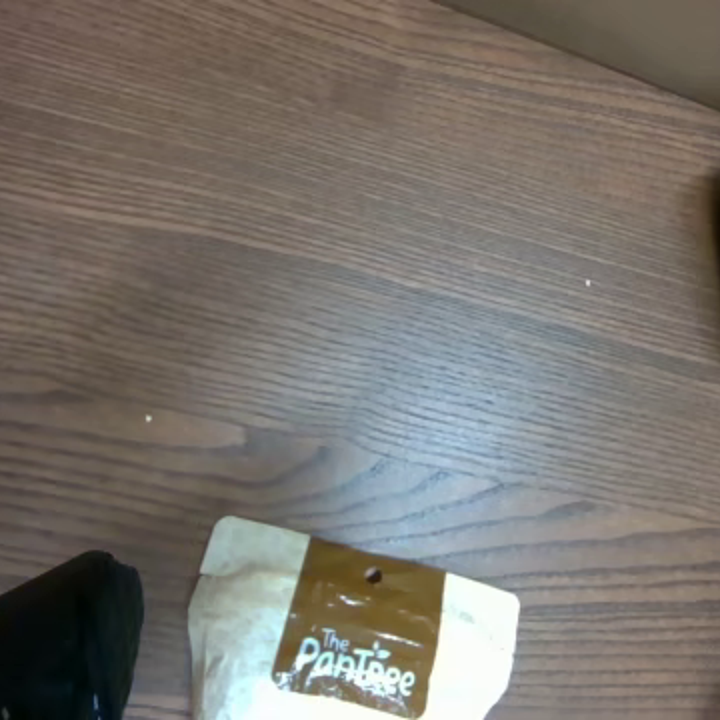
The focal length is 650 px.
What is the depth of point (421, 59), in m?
0.360
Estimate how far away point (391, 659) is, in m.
0.286
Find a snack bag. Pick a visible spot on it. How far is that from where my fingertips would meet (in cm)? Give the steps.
Where the fingertips would meet: pixel (436, 590), depth ≈ 9.5 cm
Snack bag: pixel (345, 633), depth ≈ 28.6 cm
Ahead = object depth − fingertip depth = 28.6 − 9.5 = 19.1 cm
Right of the fingertips ≈ -4.2 cm
Down from the fingertips ≈ 8.6 cm
Straight-line distance = √(ahead² + right² + down²) = √(19.1² + (-4.2)² + 8.6²) = 21.4 cm
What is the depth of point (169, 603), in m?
0.292
